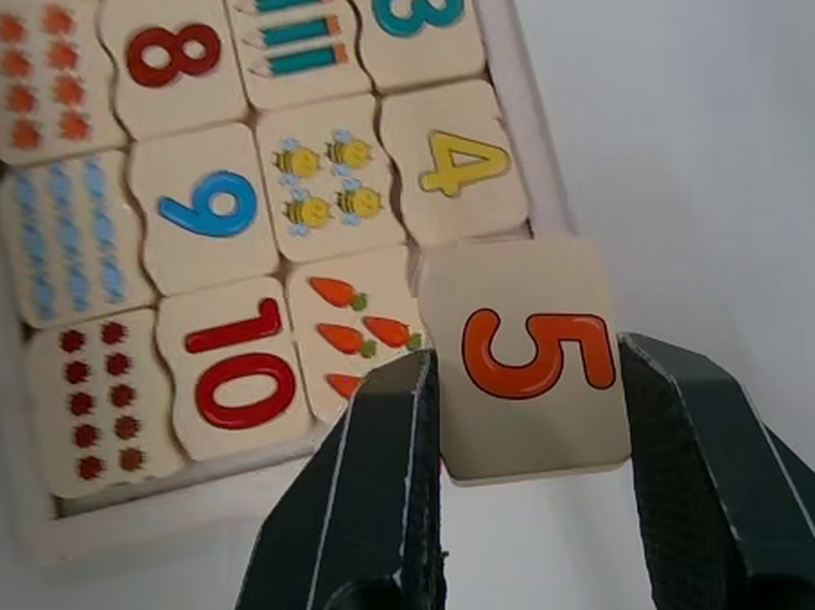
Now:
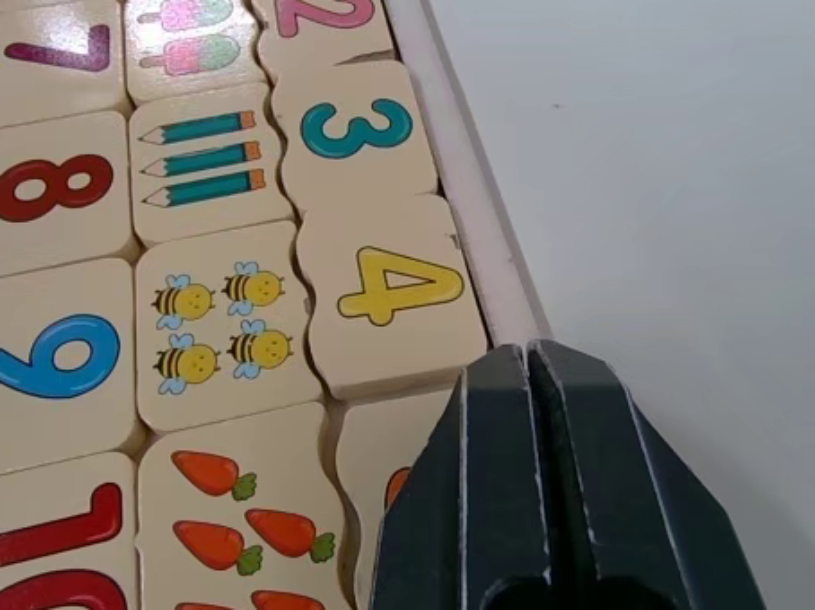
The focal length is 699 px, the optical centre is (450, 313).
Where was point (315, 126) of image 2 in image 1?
[383, 3]
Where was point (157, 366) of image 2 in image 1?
[286, 214]
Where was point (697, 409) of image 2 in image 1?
[658, 252]
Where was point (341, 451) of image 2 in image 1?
[421, 279]
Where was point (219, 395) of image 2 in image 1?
[334, 236]
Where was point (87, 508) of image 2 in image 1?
[257, 314]
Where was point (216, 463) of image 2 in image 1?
[338, 286]
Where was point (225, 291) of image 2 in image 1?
[327, 155]
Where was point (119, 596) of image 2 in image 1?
[288, 369]
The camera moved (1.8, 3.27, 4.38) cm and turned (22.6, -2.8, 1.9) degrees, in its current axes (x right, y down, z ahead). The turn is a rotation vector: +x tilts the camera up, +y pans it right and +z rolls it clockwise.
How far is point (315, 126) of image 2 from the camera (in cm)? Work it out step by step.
In image 1: (383, 3)
Lens distortion: small
With the camera's turn undone = (383, 3) rotated by (-22.6, 2.8, -1.9) degrees = (417, 299)
Shift in y = 299 - 126 = 173 px
Pixels from centre = 299 - 313 = -14 px
Depth = (focal length × move down - pixels from centre × move ahead) / shift = (699 × 3.27 - (-14) × 4.38) / 173 = (2285.73 - (-61.32)) / 173 = 2347.05 / 173 = 13.6 cm
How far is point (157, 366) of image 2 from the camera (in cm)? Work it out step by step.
In image 1: (286, 214)
Lens distortion: small
With the camera's turn undone = (286, 214) rotated by (-22.6, 2.8, -1.9) degrees = (320, 499)
Shift in x = 320 - 157 = 163 px
Pixels from centre = 320 - 450 = -130 px
Depth = (focal length × move right - pixels from centre × move ahead) / shift = (699 × 1.8 - (-130) × 4.38) / 163 = (1258.2 - (-569.4)) / 163 = 1827.6 / 163 = 11.2 cm
